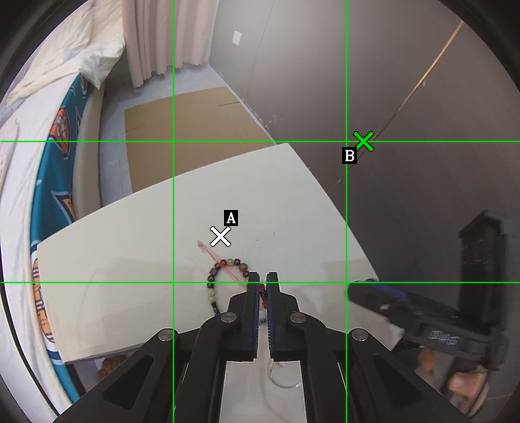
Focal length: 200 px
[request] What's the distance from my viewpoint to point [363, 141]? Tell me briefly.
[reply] About 53.3 centimetres.
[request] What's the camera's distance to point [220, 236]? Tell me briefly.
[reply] Estimated at 22.8 centimetres.
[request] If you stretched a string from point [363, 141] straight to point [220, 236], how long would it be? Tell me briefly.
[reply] Around 55.3 centimetres, point to point.
